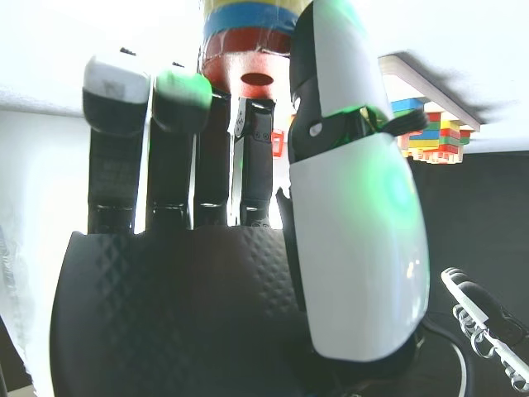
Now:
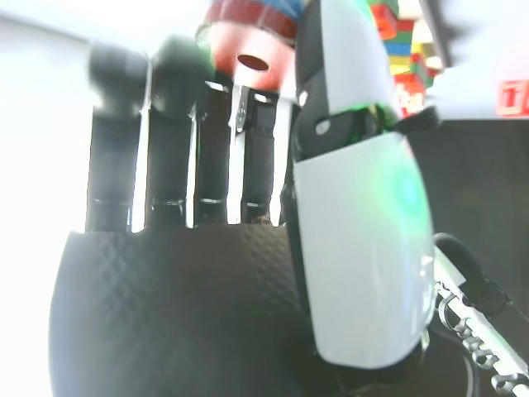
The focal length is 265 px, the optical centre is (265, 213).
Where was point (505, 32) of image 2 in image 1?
[524, 105]
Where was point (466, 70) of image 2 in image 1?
[502, 125]
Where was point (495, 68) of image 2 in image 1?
out of view
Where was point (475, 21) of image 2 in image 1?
[497, 102]
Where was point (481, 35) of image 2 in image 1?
[504, 108]
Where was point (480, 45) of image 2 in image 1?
[506, 112]
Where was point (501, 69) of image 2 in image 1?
out of view
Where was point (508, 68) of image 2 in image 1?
out of view
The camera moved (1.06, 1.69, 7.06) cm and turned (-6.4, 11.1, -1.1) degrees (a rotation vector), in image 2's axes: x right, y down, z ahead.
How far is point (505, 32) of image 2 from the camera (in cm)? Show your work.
Match in image 1: (524, 105)
Lens distortion: too large to triangulate
Depth ≈ 18.9 cm
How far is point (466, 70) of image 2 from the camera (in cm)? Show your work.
Match in image 1: (502, 125)
Lens distortion: too large to triangulate
Depth ≈ 28.0 cm
